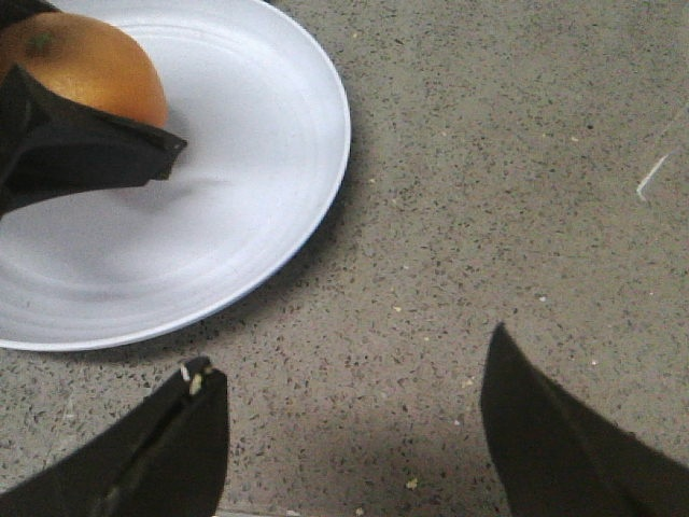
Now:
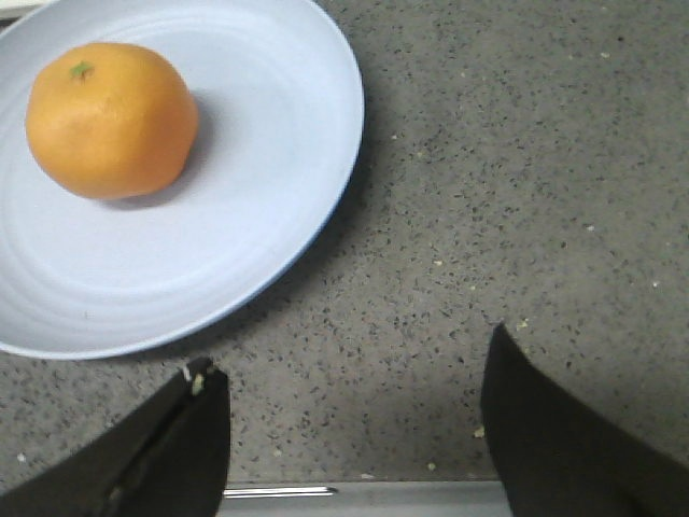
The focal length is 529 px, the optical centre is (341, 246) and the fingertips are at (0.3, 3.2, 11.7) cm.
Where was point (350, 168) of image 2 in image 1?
[329, 201]
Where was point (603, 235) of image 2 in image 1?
[553, 308]
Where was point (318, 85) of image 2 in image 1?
[306, 116]
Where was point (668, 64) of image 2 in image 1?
[628, 157]
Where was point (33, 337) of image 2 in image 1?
out of view
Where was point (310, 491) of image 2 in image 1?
out of view
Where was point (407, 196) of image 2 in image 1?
[376, 239]
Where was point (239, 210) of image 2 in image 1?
[208, 224]
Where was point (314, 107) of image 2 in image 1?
[300, 136]
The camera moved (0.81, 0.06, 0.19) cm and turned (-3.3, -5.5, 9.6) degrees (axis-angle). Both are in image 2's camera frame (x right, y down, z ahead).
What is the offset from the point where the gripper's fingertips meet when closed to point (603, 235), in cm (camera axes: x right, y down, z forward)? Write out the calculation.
In image 1: (553, 308)
Lens distortion: small, but the point shifts too little to triangulate reliably
Estimated depth ~ 23.5 cm
Right of the camera = (x - centre x) * depth / focal length = (603 - 341) * 23.5 / 529 = 11.6 cm
Down from the camera = (y - centre y) * depth / focal length = (235 - 246) * 23.5 / 529 = -0.5 cm
Offset = (right, down, depth) - fingertips = (11.6, -0.5, 23.5) - (0.3, 3.2, 11.7) = (11.3, -3.7, 11.8) cm
Would closing now pinch that exact spot? no
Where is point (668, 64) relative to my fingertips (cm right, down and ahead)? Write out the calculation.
In image 1: (628, 157)
Lens distortion: small, but the point shifts too little to triangulate reliably
Estimated depth ~ 27.3 cm
Right of the camera ~ 16.7 cm
Down from the camera ~ -9.3 cm
Offset = (right, down, depth) - fingertips = (16.7, -9.3, 27.3) - (0.3, 3.2, 11.7) = (16.4, -12.5, 15.6) cm
Would closing now pinch that exact spot? no
